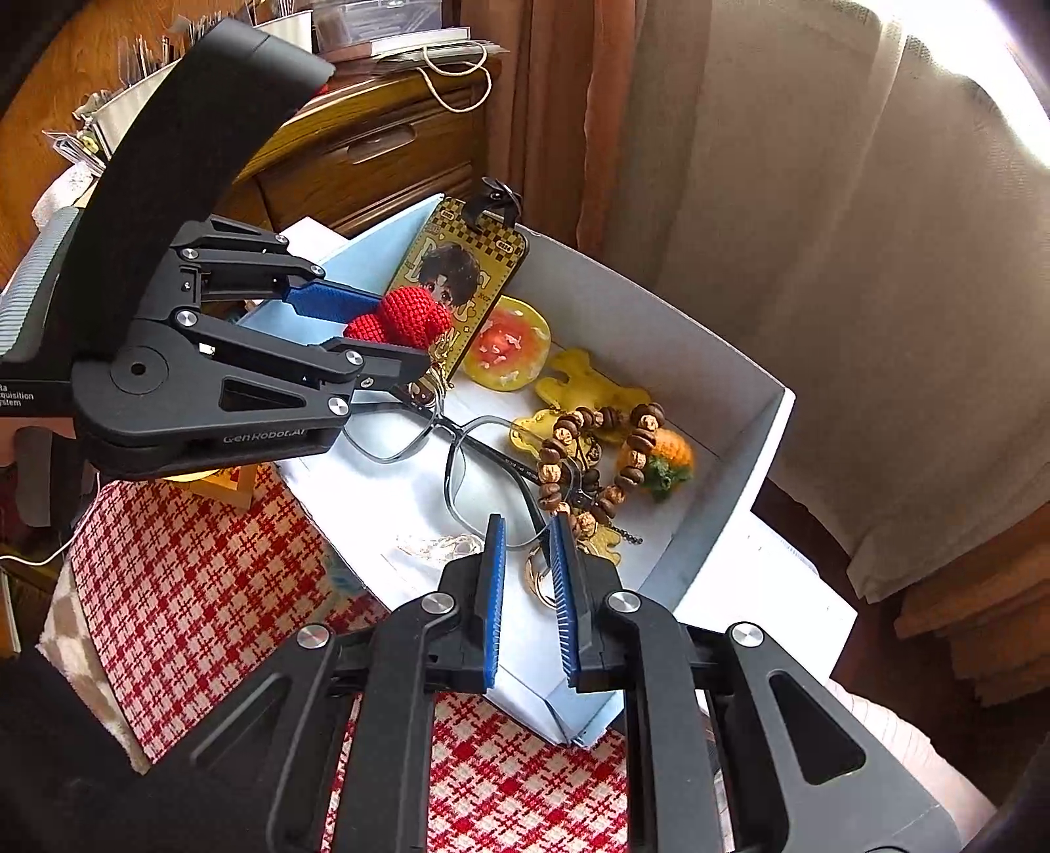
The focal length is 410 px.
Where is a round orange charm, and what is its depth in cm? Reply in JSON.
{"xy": [509, 340], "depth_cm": 20.0}
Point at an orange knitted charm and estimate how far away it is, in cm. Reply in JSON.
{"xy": [667, 458], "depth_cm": 16.4}
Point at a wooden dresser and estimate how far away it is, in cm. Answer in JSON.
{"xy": [368, 157], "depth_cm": 43.3}
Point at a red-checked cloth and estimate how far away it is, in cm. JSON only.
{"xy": [197, 591], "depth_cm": 24.3}
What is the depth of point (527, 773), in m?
0.198
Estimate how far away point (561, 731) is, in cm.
8.2
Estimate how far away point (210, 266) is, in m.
0.105
